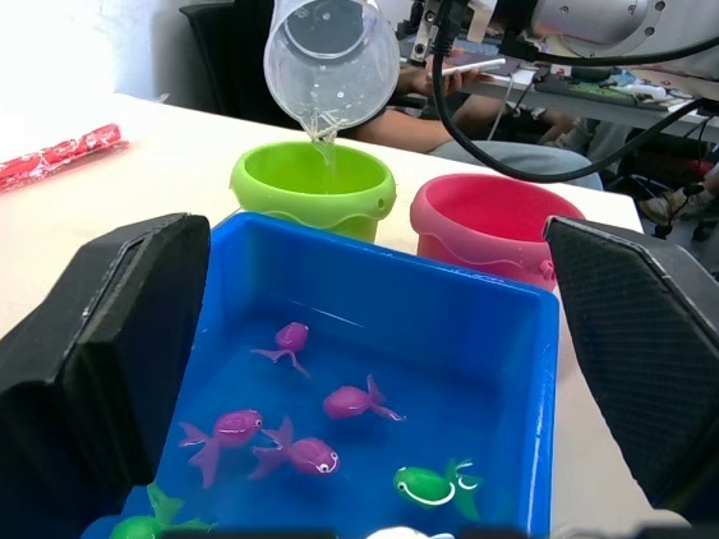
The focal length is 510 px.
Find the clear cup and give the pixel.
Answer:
(326,42)

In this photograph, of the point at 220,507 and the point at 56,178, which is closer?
the point at 220,507

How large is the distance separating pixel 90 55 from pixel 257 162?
590 mm

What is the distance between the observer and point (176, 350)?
0.258 feet

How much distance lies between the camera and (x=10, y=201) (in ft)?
1.504

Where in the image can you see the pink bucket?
(487, 226)

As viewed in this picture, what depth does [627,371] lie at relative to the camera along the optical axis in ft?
0.241

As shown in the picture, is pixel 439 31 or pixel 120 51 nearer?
pixel 439 31

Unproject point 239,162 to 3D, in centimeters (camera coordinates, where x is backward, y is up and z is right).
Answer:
(-33.4, 7.2, -8.1)

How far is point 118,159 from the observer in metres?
0.560

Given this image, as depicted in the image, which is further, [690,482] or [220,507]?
[220,507]

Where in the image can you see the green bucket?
(313, 188)

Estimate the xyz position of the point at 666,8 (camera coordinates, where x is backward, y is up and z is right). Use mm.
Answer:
(-269, 142, 167)

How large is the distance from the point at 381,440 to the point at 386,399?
0.092 feet

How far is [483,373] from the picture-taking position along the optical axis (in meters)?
0.279

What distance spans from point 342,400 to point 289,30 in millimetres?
241

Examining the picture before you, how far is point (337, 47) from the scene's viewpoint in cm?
32.2

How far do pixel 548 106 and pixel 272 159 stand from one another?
81.7 centimetres

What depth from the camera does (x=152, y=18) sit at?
0.838 metres

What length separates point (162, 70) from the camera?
2.899 feet
